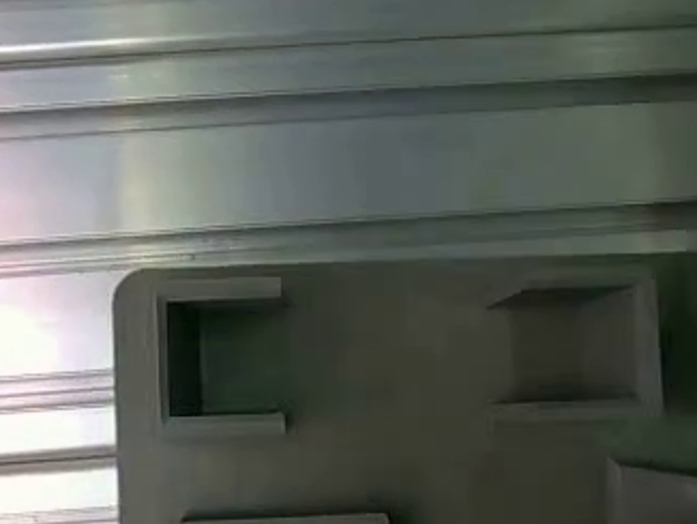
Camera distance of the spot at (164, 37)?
26 cm.

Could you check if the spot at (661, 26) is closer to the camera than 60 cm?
Yes.

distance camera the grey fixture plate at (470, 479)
24 cm.

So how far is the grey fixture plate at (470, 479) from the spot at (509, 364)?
4 cm.

